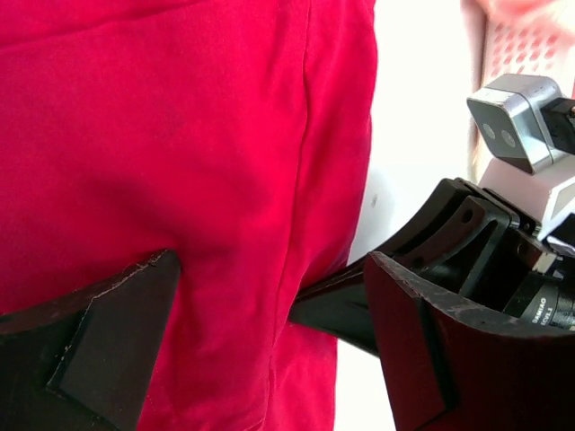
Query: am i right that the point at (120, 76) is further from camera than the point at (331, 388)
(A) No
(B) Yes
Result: (A) No
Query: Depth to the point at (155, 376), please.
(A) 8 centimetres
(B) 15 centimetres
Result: (B) 15 centimetres
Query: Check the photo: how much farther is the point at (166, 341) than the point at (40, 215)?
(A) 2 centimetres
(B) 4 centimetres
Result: (B) 4 centimetres
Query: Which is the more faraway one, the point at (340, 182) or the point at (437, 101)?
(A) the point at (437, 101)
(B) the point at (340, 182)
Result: (A) the point at (437, 101)
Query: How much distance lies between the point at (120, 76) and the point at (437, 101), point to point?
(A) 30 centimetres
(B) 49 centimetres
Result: (A) 30 centimetres
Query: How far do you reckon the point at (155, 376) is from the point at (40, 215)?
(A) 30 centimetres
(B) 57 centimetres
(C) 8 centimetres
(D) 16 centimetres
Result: (C) 8 centimetres
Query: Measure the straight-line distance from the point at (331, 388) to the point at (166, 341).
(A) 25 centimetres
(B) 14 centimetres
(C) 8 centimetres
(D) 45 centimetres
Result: (B) 14 centimetres
